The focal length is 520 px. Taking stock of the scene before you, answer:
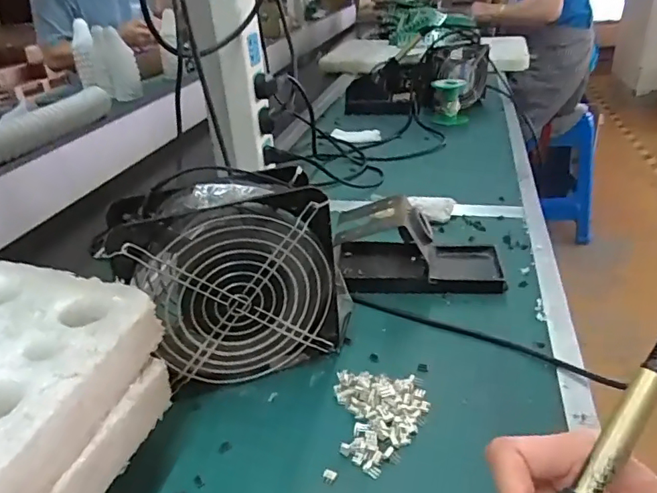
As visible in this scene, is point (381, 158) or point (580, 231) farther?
point (580, 231)

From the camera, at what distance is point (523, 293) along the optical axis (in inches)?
18.99

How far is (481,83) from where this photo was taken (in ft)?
3.595

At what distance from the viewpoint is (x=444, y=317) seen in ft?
1.494

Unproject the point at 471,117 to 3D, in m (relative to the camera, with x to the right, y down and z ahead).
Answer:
(0.275, -0.249, 1.002)

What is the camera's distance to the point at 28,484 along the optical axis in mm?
223

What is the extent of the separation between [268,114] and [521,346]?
395 mm

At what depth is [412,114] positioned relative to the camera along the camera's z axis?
3.337ft

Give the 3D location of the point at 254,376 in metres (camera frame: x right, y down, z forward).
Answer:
(-0.058, 0.101, 0.405)

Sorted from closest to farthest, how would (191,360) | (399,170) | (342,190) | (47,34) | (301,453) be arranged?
(301,453)
(191,360)
(342,190)
(399,170)
(47,34)

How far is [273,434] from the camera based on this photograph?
359mm

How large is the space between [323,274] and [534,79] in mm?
1613

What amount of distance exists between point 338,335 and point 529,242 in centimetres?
25.7

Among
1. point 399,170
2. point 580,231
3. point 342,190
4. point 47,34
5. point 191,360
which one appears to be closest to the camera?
point 191,360

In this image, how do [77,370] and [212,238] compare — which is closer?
[77,370]

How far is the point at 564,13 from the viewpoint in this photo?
67.60 inches

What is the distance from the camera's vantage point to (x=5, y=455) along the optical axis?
215mm

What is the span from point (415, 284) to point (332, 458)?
0.653 feet

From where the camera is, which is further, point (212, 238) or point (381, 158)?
point (381, 158)

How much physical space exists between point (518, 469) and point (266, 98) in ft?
1.674

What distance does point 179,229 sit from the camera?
34.0 cm

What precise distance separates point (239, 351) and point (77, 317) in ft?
0.415

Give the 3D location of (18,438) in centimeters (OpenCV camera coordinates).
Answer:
(-13.2, 8.2, 22.2)
